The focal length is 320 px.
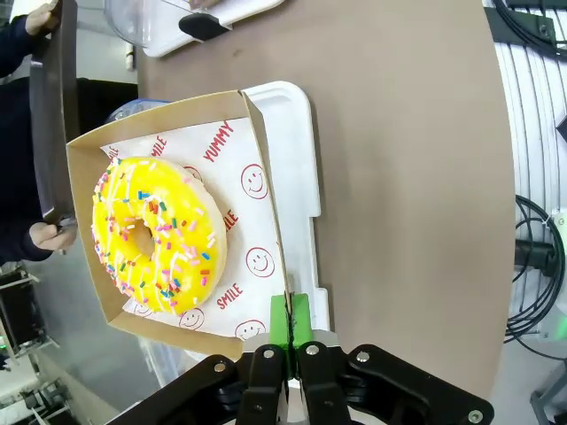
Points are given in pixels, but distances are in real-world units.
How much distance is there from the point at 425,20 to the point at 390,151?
17.8 cm

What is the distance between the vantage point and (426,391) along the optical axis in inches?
3.02

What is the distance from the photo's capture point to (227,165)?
6.22 inches

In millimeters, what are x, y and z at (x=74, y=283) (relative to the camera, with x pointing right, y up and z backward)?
(-2080, -677, -2694)

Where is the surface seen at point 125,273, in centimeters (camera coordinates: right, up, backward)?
(-8.9, -3.2, -16.5)

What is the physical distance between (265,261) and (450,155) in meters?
0.29

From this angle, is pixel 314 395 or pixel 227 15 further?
pixel 227 15

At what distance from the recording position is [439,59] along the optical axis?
0.32 meters

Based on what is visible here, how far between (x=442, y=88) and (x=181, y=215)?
33.6 centimetres

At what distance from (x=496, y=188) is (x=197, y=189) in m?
0.34

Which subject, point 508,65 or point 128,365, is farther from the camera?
point 128,365

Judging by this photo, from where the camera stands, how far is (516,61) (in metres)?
0.38

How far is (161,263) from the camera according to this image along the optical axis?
155 mm

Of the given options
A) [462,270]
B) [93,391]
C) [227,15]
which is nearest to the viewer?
[462,270]

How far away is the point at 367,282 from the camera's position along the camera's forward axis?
41.4 centimetres

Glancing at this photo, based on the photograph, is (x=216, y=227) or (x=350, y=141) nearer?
(x=216, y=227)

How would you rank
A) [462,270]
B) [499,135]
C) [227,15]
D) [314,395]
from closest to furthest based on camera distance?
[314,395]
[499,135]
[462,270]
[227,15]

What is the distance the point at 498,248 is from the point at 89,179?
428 millimetres

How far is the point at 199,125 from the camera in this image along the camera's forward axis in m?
0.16

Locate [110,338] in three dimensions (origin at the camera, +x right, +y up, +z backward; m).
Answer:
(-1.606, -1.141, -2.539)

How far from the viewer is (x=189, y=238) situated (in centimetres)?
14.8

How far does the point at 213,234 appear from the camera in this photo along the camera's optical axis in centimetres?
15.2

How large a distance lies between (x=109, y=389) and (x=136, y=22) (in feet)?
12.22
